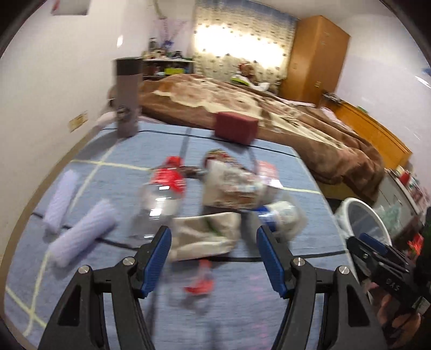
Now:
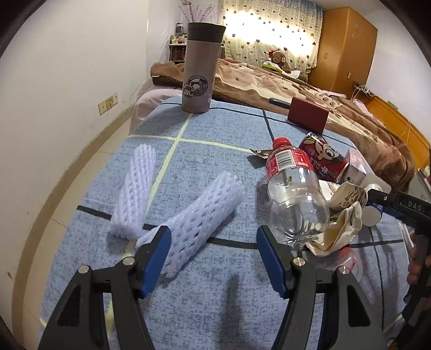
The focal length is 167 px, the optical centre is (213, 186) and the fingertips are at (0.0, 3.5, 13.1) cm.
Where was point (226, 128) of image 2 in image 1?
[141, 150]
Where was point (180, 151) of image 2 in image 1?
[98, 173]
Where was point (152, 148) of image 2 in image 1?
[77, 172]
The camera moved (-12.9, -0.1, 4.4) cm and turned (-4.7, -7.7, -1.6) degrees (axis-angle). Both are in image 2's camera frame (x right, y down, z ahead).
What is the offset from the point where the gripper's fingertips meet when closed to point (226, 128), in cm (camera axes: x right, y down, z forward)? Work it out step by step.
In image 1: (141, 150)
Lens distortion: too large to triangulate
Estimated depth ~ 29.1 cm
Right of the camera ~ 2.5 cm
Down from the camera ~ -10.6 cm
From the fingertips = (right, down, depth) - fingertips = (2.5, -10.6, 29.1) - (0.0, 3.5, 13.1) = (2.5, -14.1, 16.0) cm
Between the fingers? no
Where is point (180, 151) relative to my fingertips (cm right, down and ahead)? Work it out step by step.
In image 1: (98, 173)
Lens distortion: too large to triangulate
Estimated depth ~ 23.1 cm
Right of the camera ~ -4.6 cm
Down from the camera ~ -5.0 cm
From the fingertips = (right, down, depth) - fingertips = (-4.6, -5.0, 23.1) - (0.0, 3.5, 13.1) = (-4.6, -8.5, 10.0) cm
Between the fingers? no
